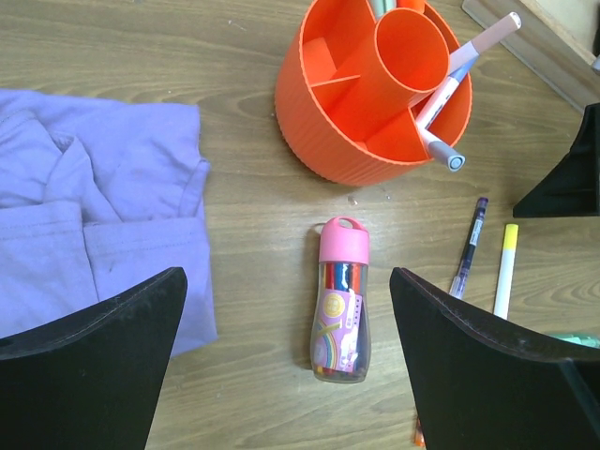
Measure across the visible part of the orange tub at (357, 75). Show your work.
Physical size: about 12.0 cm
Edges: (339, 182), (378, 21)
Apparent size = sqrt((378 - 339)^2 + (182 - 21)^2) = 166 px
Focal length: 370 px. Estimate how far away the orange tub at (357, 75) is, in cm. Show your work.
Depth = focal length * physical size / apparent size = 370 * 12.0 / 166 = 26.7 cm
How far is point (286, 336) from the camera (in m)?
0.31
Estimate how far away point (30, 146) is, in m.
0.24
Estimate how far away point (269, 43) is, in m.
0.35
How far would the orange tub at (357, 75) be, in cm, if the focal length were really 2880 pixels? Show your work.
Depth = focal length * physical size / apparent size = 2880 * 12.0 / 166 = 208.2 cm
